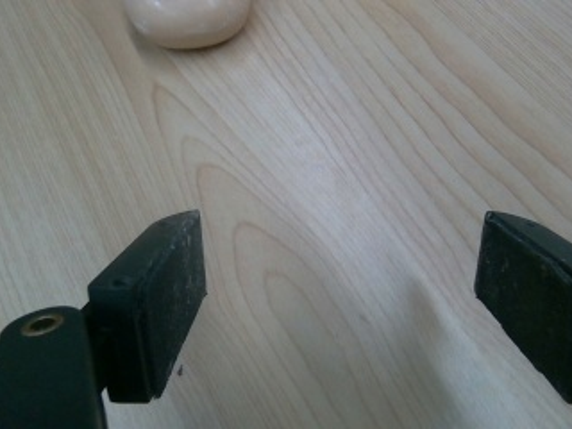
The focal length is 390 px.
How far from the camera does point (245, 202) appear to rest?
14.8cm

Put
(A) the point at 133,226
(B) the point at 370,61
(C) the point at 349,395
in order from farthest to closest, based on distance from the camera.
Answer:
(B) the point at 370,61 → (A) the point at 133,226 → (C) the point at 349,395

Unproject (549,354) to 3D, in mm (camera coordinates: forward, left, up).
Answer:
(72, -51, -27)

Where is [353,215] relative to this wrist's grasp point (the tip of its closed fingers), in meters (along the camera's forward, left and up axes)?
(0.031, -0.009, 0.006)

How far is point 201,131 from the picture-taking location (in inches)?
6.34

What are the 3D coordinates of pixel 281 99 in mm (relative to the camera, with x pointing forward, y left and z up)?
(164, 2, 49)

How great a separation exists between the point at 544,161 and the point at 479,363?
0.268 feet

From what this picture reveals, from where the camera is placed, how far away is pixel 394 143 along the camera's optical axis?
0.498 feet

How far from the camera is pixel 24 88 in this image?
0.178m

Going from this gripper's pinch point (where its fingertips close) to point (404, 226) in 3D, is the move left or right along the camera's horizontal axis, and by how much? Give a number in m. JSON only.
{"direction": "right", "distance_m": 0.027}

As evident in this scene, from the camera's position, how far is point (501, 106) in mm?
154

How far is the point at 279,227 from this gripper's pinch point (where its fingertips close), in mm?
36

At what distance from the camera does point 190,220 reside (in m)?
0.093

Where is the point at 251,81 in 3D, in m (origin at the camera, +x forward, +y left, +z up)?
(0.169, 0.015, 0.058)

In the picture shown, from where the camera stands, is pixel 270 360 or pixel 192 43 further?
pixel 192 43

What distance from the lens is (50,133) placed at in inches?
6.59

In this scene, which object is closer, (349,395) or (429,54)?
(349,395)

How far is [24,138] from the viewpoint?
6.61 inches

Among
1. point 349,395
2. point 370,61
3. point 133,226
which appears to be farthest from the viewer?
point 370,61

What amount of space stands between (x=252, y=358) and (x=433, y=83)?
13.1cm

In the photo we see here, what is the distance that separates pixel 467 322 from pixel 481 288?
0.036 meters

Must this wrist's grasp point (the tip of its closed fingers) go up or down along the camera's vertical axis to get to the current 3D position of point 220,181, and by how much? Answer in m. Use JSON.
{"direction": "up", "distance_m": 0.019}

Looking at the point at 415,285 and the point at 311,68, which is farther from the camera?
the point at 311,68

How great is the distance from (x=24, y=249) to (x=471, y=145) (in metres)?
0.174

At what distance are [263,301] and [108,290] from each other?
72mm

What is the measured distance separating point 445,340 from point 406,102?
0.310 feet

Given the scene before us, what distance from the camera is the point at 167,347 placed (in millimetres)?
77
